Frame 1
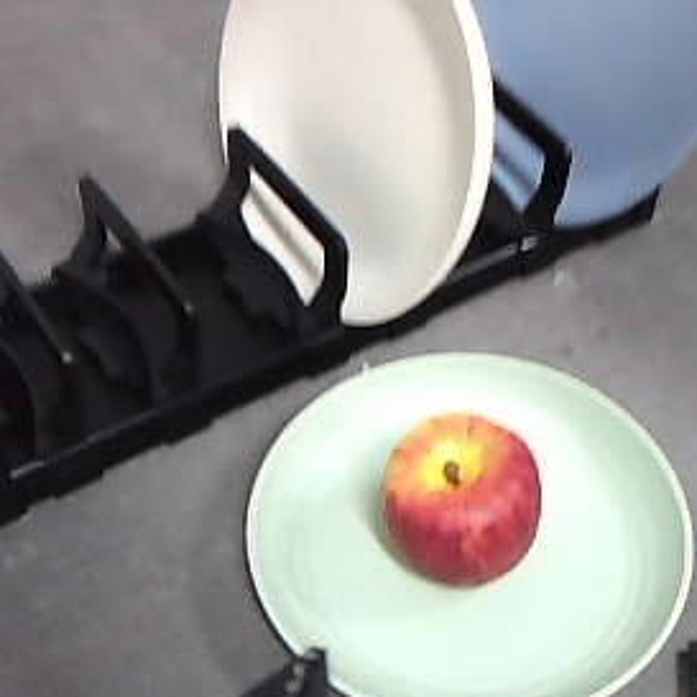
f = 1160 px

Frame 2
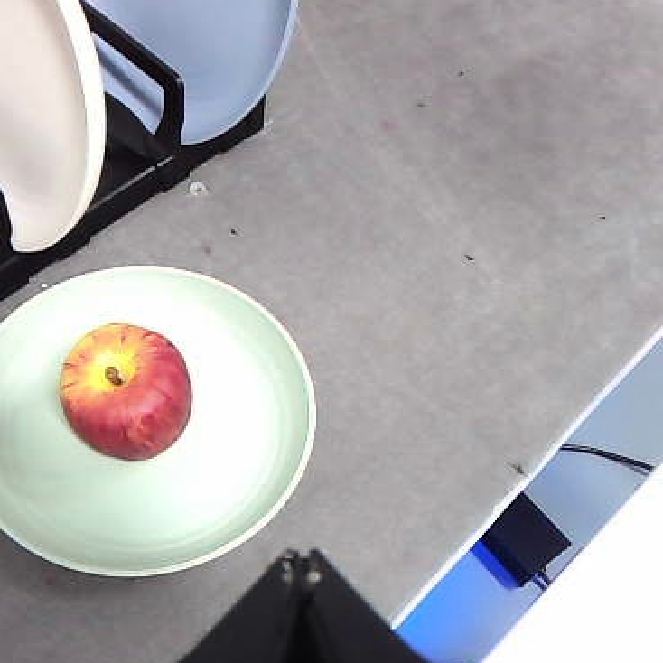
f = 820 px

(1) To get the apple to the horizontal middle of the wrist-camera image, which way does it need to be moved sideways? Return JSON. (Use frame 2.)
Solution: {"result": "right"}
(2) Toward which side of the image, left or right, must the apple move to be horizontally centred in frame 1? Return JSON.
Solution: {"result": "left"}
